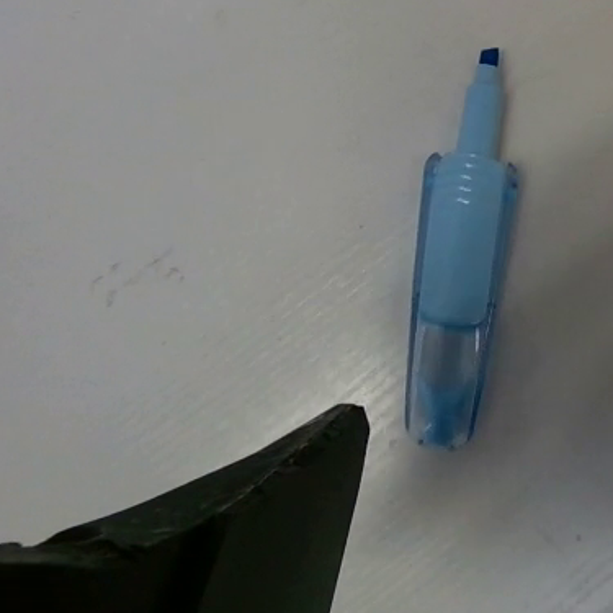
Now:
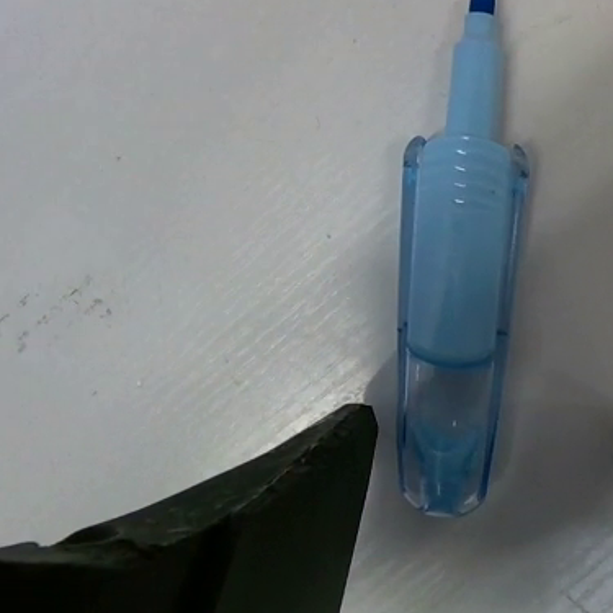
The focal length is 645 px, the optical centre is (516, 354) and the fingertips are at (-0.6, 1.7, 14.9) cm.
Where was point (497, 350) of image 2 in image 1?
[487, 318]
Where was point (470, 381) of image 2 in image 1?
[464, 340]
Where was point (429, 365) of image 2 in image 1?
[434, 326]
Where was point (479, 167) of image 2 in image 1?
[481, 177]
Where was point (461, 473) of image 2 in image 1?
[455, 413]
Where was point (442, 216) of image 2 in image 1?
[450, 212]
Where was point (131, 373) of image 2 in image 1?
[196, 327]
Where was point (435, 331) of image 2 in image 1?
[440, 299]
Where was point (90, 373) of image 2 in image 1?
[162, 326]
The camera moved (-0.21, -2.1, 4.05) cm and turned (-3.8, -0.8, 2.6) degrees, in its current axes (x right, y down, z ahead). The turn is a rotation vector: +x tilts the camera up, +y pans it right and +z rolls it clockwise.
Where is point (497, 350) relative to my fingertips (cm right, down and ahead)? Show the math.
Same point in image 1: (487, 318)
Lens distortion: small
With the camera's turn undone = (487, 318) rotated by (3.8, 0.8, -2.6) degrees = (493, 276)
Parallax in y = 276 - 350 = -74 px
Pixels from centre = 276 - 354 = -78 px
Depth = (focal length · move down - pixels from centre · move ahead) / parallax = (645 · (-2.1) - (-78) · 4.05) / (-74) = (-1354.5 - (-315.9)) / (-74) = -1038.6 / (-74) = 14.0 cm
Right of the camera = (x - centre x) · depth / focal length = (497 - 516) · 14.0 / 645 = -0.4 cm
Down from the camera = (y - centre y) · depth / focal length = (350 - 354) · 14.0 / 645 = -0.1 cm
From the fingertips = (right, down, depth) - fingertips = (-0.4, -0.1, 14.0) - (-0.6, 1.7, 14.9) = (0.2, -1.8, -0.9) cm
Would closing now pinch that exact spot? no
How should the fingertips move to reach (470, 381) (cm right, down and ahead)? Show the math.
Same point in image 1: (464, 340)
Lens distortion: small
With the camera's turn undone = (464, 340) rotated by (3.8, 0.8, -2.6) degrees = (471, 299)
Parallax in y = 299 - 381 = -82 px
Pixels from centre = 299 - 354 = -55 px
Depth = (focal length · move down - pixels from centre · move ahead) / parallax = (645 · (-2.1) - (-55) · 4.05) / (-82) = (-1354.5 - (-222.75)) / (-82) = -1131.75 / (-82) = 13.8 cm
Right of the camera = (x - centre x) · depth / focal length = (470 - 516) · 13.8 / 645 = -1.0 cm
Down from the camera = (y - centre y) · depth / focal length = (381 - 354) · 13.8 / 645 = 0.6 cm
From the fingertips = (right, down, depth) - fingertips = (-1.0, 0.6, 13.8) - (-0.6, 1.7, 14.9) = (-0.4, -1.1, -1.1) cm
Would closing now pinch that exact spot? maybe
